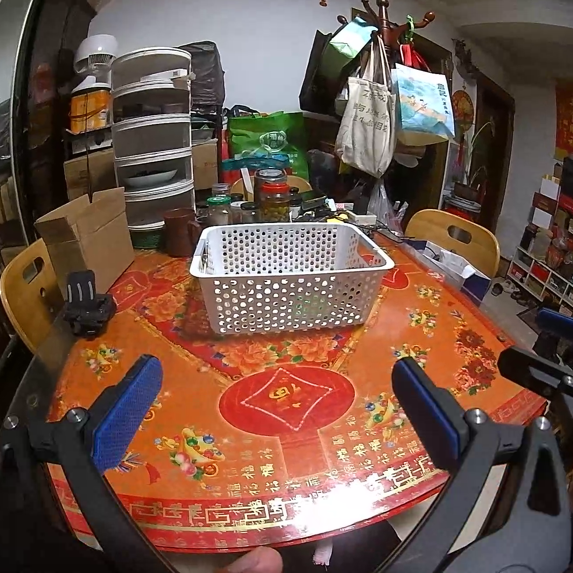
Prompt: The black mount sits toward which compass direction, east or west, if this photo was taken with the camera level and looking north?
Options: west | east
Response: west

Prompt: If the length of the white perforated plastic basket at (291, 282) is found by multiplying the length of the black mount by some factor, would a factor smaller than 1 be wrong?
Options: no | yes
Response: yes

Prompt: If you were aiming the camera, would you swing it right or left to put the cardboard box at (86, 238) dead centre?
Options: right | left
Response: left

